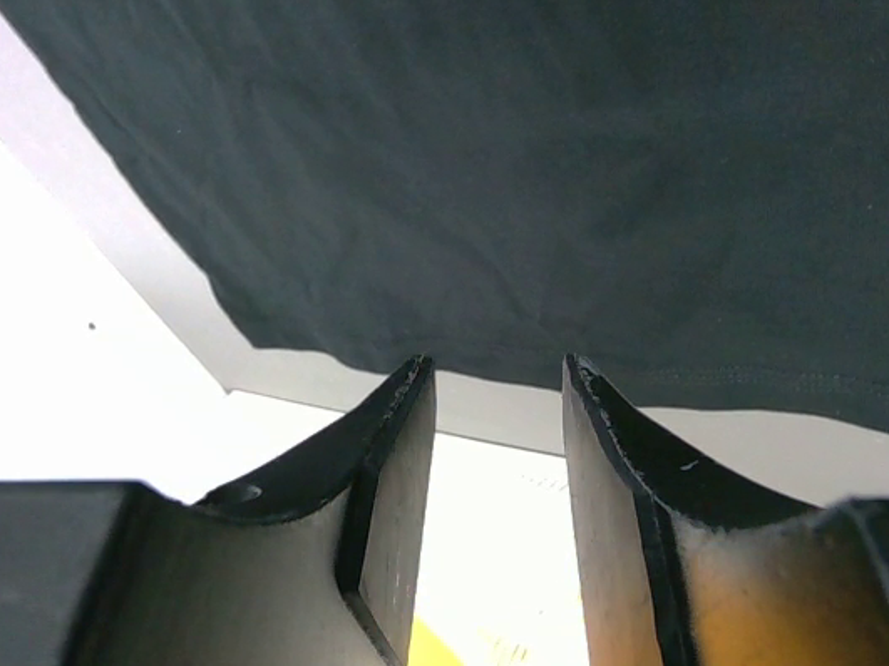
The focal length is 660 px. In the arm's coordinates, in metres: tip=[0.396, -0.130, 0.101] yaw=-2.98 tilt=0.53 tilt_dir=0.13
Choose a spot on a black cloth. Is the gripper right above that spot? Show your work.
Black cloth: at (678, 136)
Going straight down, the gripper lands at: (630, 181)
Offset right in the image ≈ 0.010 m
Offset up in the image ≈ 0.020 m
Image right, in the arm's axes = (cos(yaw), sin(yaw)) = (cos(-2.98), sin(-2.98)) = (-0.987, -0.161)
Image up, in the arm's axes = (-sin(yaw), cos(yaw)) = (0.161, -0.987)
Move = offset right × image right + offset up × image up = 0.010 × (-0.987, -0.161) + 0.020 × (0.161, -0.987) = (-0.007, -0.021) m
Target = tip + move = (0.396, -0.130) + (-0.007, -0.021) = (0.389, -0.151) m
Distance to move = √((-0.007)² + (-0.021)²) = 0.022 m
Lined up (within 0.02 m)? 0.022 ≥ 0.02, so no
